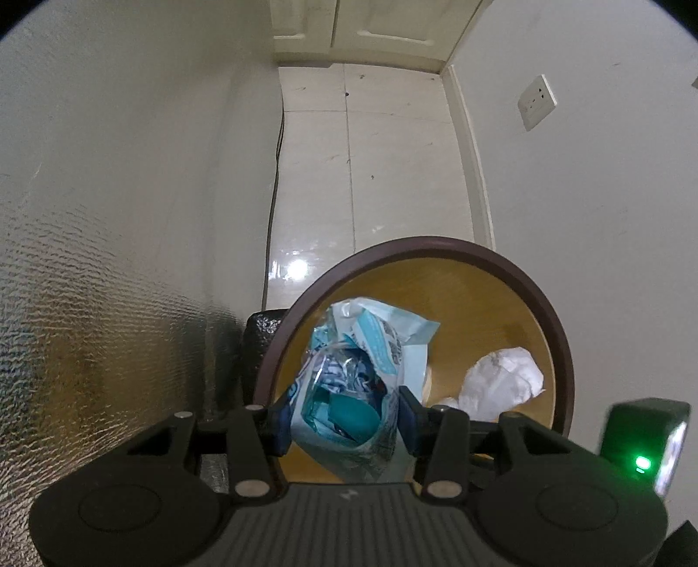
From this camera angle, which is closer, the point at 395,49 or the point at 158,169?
the point at 158,169

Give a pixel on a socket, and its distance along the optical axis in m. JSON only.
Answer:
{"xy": [538, 102], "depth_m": 0.444}

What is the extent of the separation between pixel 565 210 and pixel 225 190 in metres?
0.535

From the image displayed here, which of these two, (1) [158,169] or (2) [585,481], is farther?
(1) [158,169]

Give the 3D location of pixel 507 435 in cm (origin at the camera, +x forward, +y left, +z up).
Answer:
(7.9, -4.5, -3.3)

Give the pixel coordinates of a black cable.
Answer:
[274,183]

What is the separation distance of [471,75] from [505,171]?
317mm

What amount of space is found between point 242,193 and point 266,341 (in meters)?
0.214

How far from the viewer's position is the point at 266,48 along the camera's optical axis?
18.61 inches

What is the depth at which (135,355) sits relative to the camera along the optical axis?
0.169 meters

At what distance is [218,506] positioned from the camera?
0.052 meters

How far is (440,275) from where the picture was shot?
0.243 metres

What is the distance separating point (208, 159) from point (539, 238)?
1.874 ft

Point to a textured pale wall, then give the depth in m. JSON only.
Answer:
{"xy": [109, 240], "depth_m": 0.138}

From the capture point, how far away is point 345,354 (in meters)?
0.136

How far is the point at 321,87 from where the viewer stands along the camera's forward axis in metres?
0.733

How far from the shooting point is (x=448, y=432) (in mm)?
85

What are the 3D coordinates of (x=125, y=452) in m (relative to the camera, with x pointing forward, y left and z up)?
(0.065, 0.058, -0.035)

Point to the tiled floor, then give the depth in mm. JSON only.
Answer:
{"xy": [371, 152], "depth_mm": 742}

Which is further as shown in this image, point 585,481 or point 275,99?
point 275,99

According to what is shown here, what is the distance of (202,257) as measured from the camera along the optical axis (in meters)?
0.288
